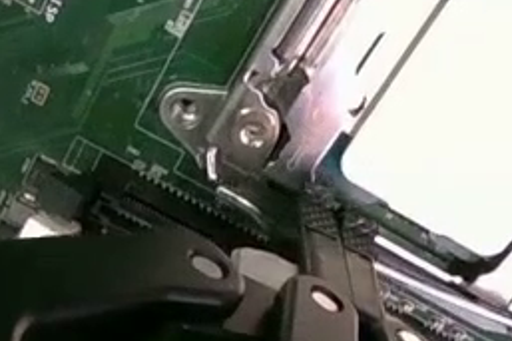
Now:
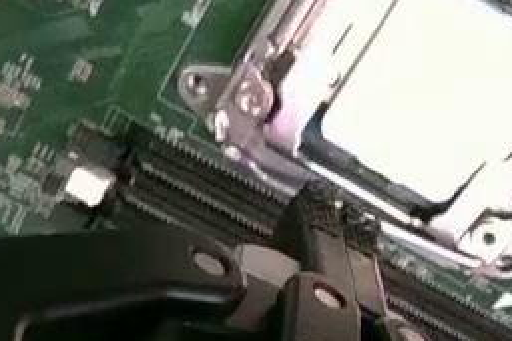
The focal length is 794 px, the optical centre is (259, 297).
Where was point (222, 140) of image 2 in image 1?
[215, 180]
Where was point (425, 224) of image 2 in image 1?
[468, 282]
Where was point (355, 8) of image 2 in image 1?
[387, 15]
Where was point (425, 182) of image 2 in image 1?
[470, 233]
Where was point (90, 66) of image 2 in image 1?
[48, 88]
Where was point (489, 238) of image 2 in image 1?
out of view
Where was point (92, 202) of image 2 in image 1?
hidden
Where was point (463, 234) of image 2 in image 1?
out of view
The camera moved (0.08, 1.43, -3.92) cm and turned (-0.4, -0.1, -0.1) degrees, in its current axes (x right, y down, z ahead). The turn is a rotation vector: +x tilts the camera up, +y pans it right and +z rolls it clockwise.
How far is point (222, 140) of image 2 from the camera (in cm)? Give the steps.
In image 1: (215, 180)
Lens distortion: small
Corrected for the turn = (215, 180) rotated by (0.4, 0.1, 0.1) degrees = (217, 174)
Parallax in y = 174 - 140 = 34 px
Pixels from centre = 174 - 297 = -123 px
Depth = (focal length × move down - pixels from centre × move ahead) / parallax = (794 × 1.43 - (-123) × (-3.92)) / 34 = (1135.42 - 482.16) / 34 = 653.26 / 34 = 19.2 cm
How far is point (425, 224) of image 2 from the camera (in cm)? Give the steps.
In image 1: (468, 282)
Lens distortion: small
Corrected for the turn = (468, 282) rotated by (0.4, 0.1, 0.1) degrees = (470, 277)
Parallax in y = 277 - 224 = 53 px
Pixels from centre = 277 - 297 = -20 px
Depth = (focal length × move down - pixels from centre × move ahead) / parallax = (794 × 1.43 - (-20) × (-3.92)) / 53 = (1135.42 - 78.4) / 53 = 1057.02 / 53 = 19.9 cm
